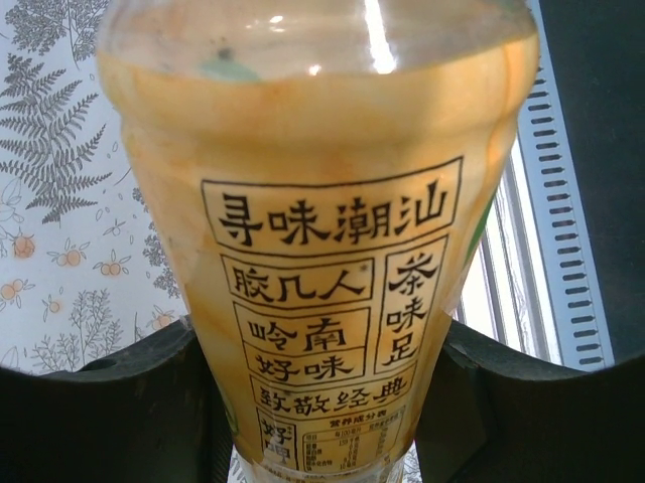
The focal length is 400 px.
Query: Do you think the point at (436, 299) or the point at (29, 154) is closer to the camera?
Result: the point at (436, 299)
Query: how far apart the point at (436, 299) and the point at (309, 318)
Result: 2.3 cm
Query: How far is the point at (496, 398) from me, looking through this camera?
Result: 6.5 cm
Query: Now find how far the point at (378, 296) is from the point at (321, 320).
Result: 1.0 cm
Query: Using depth, how far is the point at (29, 154) from the point at (628, 233)?
Result: 50.6 cm
